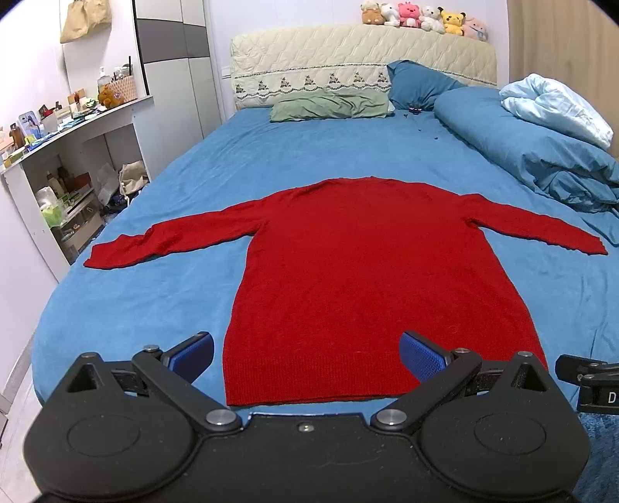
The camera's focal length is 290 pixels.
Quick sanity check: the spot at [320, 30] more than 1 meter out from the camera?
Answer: yes
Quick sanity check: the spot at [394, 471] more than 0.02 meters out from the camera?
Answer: yes
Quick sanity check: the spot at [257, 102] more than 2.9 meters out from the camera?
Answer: no
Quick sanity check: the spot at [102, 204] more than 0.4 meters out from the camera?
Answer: yes
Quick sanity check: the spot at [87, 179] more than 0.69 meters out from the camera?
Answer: yes
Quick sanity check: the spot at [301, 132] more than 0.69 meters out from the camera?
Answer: yes
